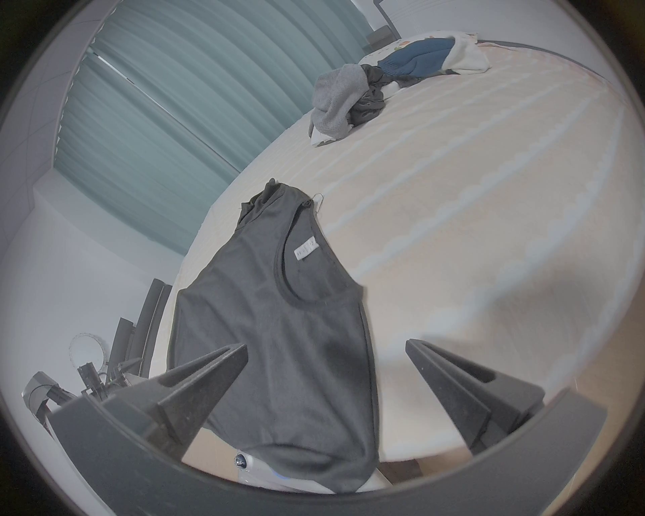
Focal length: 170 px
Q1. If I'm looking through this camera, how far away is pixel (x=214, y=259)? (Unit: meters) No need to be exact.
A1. roughly 0.44 m

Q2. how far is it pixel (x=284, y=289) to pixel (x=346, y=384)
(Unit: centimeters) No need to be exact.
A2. roughly 12 cm

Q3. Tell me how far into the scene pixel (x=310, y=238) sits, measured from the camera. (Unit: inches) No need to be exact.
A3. roughly 9 in

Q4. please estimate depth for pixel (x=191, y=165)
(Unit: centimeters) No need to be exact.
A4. roughly 131 cm

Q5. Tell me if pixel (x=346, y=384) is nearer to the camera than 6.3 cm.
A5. no

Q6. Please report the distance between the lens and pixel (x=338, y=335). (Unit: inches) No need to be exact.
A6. roughly 5 in

